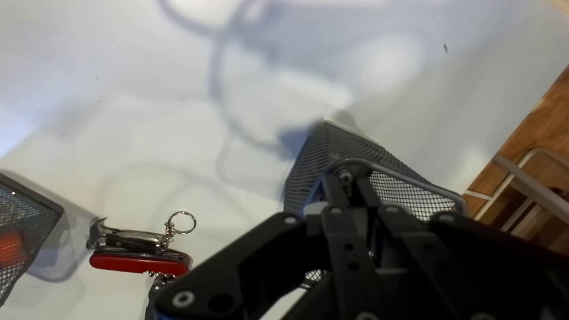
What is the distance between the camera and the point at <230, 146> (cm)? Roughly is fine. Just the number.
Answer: 28
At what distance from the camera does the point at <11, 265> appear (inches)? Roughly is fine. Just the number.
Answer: 9
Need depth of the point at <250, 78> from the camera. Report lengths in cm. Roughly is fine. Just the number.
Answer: 26
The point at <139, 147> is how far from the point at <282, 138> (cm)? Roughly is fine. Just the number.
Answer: 12
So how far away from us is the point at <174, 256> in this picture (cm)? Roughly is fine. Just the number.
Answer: 32
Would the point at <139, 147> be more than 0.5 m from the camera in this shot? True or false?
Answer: false
